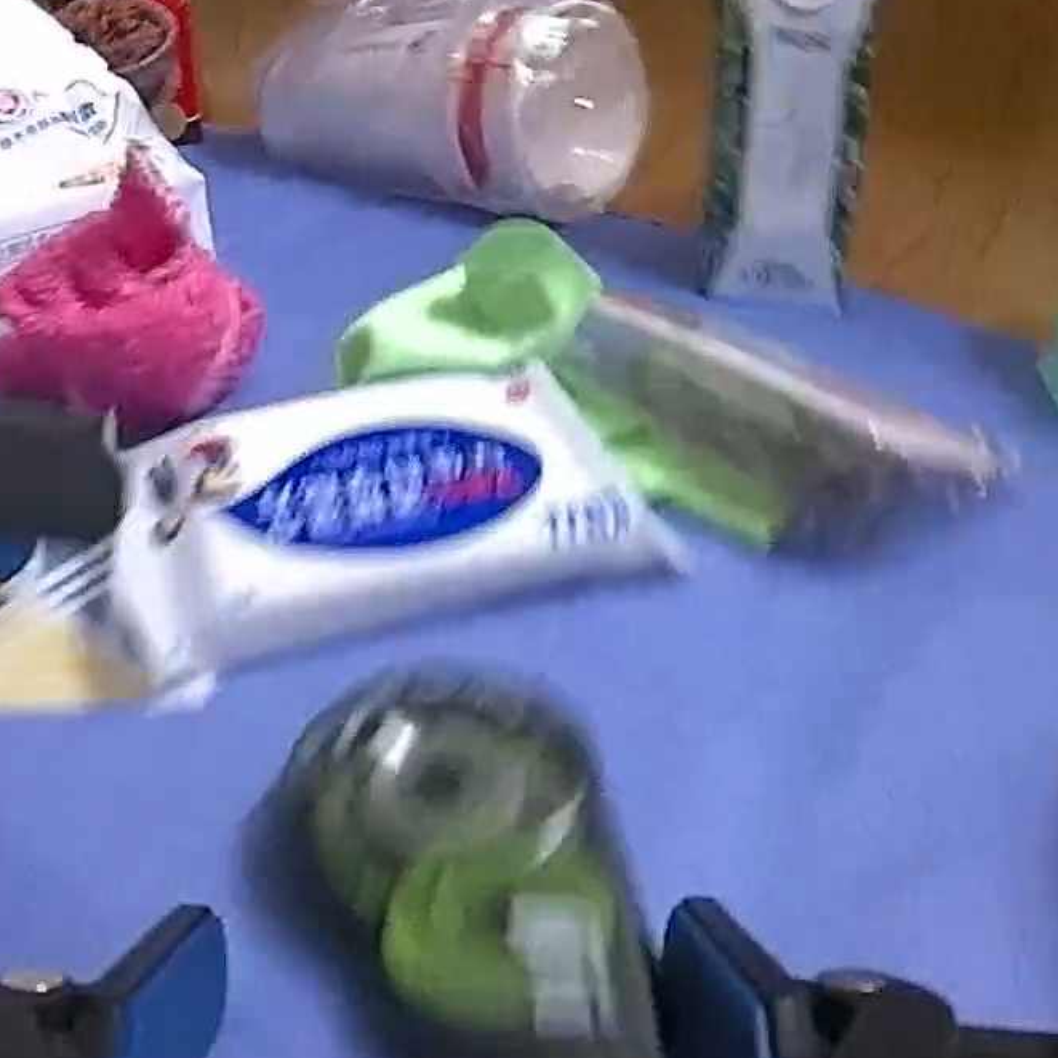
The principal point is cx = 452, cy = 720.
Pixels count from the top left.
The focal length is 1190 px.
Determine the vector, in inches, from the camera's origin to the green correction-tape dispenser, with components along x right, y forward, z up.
(0.1, 5.2, -1.0)
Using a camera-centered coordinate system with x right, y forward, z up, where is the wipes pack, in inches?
(-0.5, 9.1, 1.0)
